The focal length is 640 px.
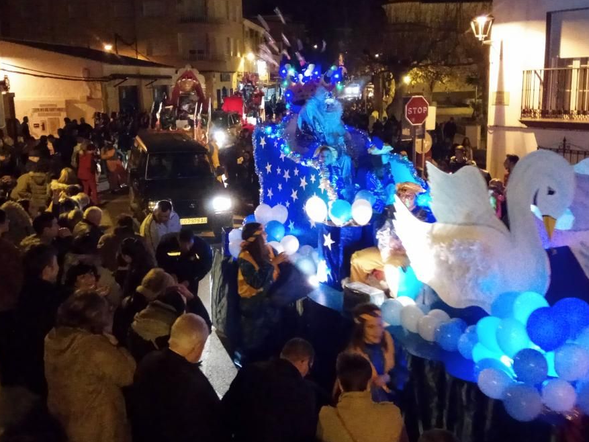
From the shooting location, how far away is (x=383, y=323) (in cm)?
470

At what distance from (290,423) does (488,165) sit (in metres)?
14.9

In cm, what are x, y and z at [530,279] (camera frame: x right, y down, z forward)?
(176, 43, 487)

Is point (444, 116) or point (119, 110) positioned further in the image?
point (444, 116)

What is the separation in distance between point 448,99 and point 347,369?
38.7 m

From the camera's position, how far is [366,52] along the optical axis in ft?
117

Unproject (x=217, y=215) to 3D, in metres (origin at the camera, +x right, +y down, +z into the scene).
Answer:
(-1.50, -0.11, 12.32)

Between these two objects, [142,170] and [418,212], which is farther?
[142,170]

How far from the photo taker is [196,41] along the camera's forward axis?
41.7m

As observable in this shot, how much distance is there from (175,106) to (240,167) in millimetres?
5025

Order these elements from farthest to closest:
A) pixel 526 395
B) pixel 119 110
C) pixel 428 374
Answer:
1. pixel 119 110
2. pixel 428 374
3. pixel 526 395

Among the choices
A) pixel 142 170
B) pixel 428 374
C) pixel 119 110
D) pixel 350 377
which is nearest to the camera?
pixel 350 377

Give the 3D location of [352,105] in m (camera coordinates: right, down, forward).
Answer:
(2.46, -4.96, 27.20)

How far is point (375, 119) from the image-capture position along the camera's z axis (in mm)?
22538

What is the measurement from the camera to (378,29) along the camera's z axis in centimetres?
4046

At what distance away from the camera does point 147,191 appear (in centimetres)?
1210

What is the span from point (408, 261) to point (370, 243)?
0.88 metres

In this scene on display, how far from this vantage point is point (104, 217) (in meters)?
14.2

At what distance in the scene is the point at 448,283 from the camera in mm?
5215

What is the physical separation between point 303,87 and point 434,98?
109ft

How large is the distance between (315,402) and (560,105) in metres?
13.5

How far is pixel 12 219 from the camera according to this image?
24.4ft

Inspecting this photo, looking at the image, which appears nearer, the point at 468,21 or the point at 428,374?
the point at 428,374
